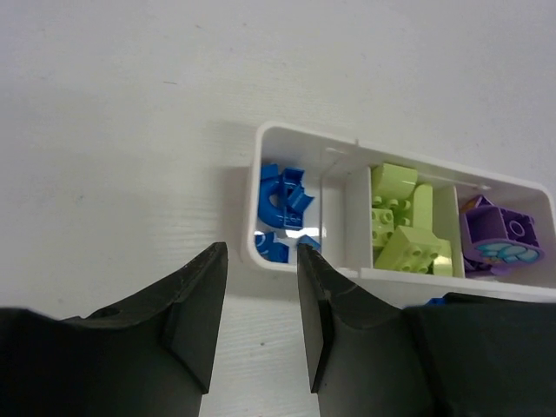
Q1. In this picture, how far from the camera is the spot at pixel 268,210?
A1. About 25.4 centimeters

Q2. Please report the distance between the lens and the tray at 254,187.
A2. About 20.8 centimeters

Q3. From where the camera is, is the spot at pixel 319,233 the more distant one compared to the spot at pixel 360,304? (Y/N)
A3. Y

